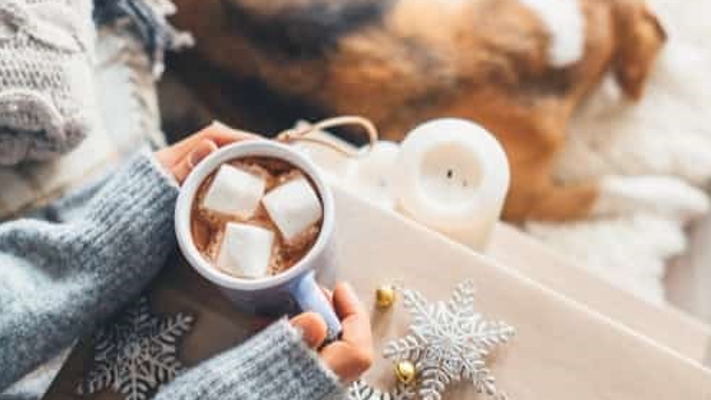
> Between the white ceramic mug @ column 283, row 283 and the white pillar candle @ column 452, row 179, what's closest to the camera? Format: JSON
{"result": "white ceramic mug"}
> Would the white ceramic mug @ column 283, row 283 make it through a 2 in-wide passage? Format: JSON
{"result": false}
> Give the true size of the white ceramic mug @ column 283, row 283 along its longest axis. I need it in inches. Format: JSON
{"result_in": 5.0}
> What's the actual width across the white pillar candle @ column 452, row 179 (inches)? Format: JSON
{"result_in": 3.1}
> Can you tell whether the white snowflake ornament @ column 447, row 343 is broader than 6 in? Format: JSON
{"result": false}
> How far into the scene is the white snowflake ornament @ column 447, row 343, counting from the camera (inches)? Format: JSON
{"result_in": 33.1}
